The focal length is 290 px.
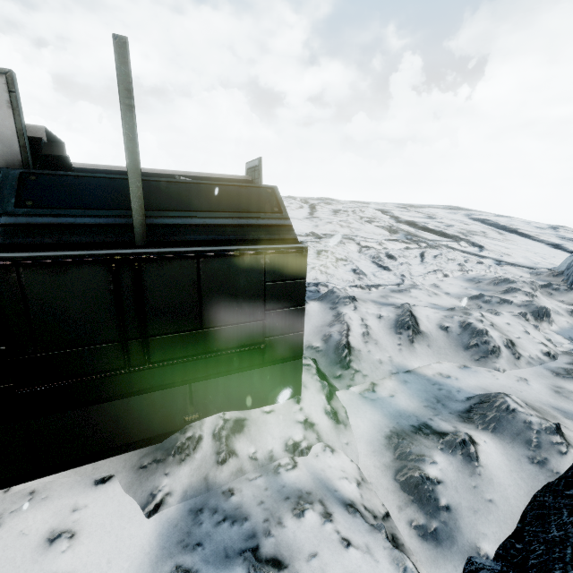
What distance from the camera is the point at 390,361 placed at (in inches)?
261

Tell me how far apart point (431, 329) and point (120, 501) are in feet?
24.6

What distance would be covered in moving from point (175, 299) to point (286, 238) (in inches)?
73.5

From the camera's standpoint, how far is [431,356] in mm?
6980

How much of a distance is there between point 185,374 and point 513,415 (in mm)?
5054

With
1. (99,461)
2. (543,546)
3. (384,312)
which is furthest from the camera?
(384,312)

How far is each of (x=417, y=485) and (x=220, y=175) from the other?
16677mm

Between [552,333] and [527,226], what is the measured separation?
31309 mm

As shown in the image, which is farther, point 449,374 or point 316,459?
point 449,374

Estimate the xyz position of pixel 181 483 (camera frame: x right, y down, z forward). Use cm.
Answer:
(-135, 252, 367)

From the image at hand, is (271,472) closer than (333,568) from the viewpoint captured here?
No

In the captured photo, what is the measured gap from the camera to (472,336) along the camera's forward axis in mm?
7402

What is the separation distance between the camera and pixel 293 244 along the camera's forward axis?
4379 millimetres

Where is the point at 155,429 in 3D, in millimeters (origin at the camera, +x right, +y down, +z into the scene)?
(-1808, 1968, 3949)

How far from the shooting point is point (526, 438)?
4.23 m

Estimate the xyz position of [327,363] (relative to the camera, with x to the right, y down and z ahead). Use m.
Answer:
(0.91, 1.73, 6.40)

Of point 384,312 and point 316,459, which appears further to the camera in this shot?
point 384,312

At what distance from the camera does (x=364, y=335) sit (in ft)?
23.6

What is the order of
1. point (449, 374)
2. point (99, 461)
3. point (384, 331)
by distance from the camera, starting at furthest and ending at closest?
point (384, 331) → point (449, 374) → point (99, 461)

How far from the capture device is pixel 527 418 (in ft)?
14.6

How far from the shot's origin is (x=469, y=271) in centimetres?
1410

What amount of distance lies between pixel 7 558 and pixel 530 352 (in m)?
10.1

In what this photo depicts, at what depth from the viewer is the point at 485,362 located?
681cm
